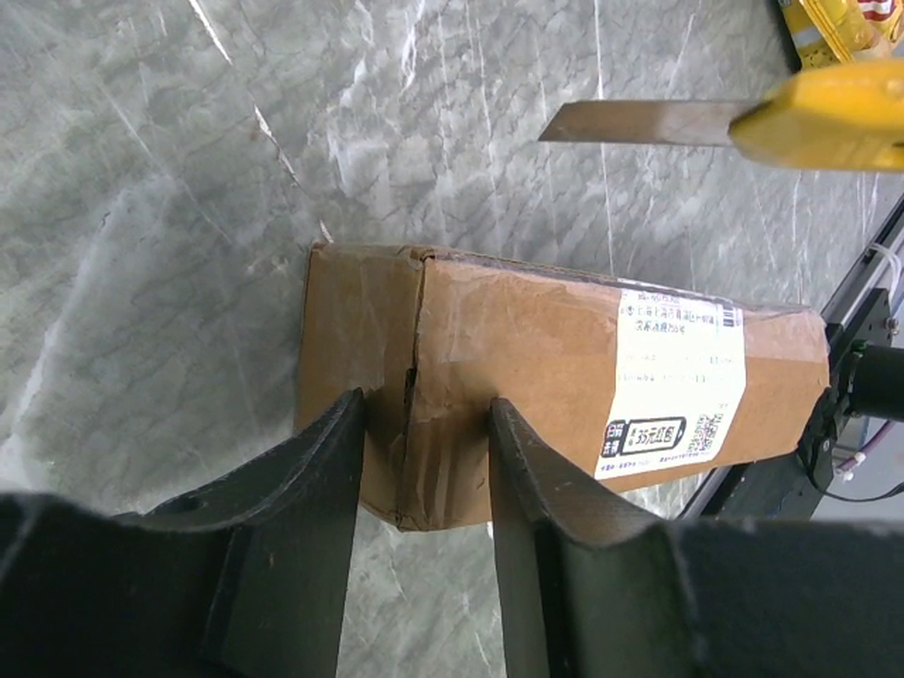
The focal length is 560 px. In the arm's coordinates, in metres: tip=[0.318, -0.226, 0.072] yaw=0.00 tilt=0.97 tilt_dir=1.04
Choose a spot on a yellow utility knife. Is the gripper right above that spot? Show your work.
Yellow utility knife: at (836, 116)
Spot straight below the gripper: (428, 408)
Offset right in the image: about -0.009 m, ignoring height (the point only appears right of the landing spot because of the viewpoint)
Offset up in the image: about 0.051 m
Image right, in the arm's axes = (cos(yaw), sin(yaw)) = (cos(0.00), sin(0.00)) = (1.000, 0.000)
Image up, in the arm's axes = (-sin(yaw), cos(yaw)) = (0.000, 1.000)
Move = offset right * image right + offset up * image up = -0.009 * (1.000, 0.000) + 0.051 * (0.000, 1.000) = (-0.009, 0.051) m
Target = tip + move = (0.318, -0.226) + (-0.009, 0.051) = (0.309, -0.175) m
Distance to move = sqrt((-0.009)^2 + 0.051^2) = 0.052 m
Lined up (within 0.02 m)? 0.052 >= 0.02, so no
